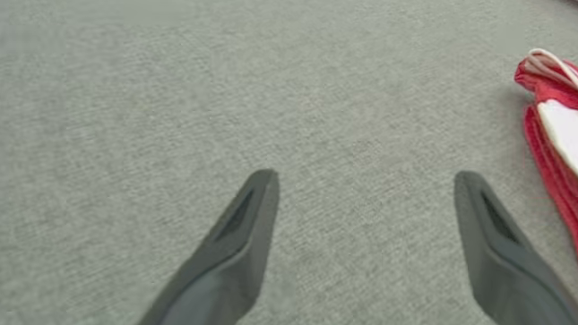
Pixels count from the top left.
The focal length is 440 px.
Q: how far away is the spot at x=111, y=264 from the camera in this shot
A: ~133 mm
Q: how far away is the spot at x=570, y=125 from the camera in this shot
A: ~163 mm
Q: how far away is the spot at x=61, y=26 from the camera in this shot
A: ~227 mm
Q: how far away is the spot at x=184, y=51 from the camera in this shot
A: ~215 mm
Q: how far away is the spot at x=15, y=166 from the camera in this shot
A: ~158 mm
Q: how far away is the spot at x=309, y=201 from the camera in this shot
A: ~152 mm
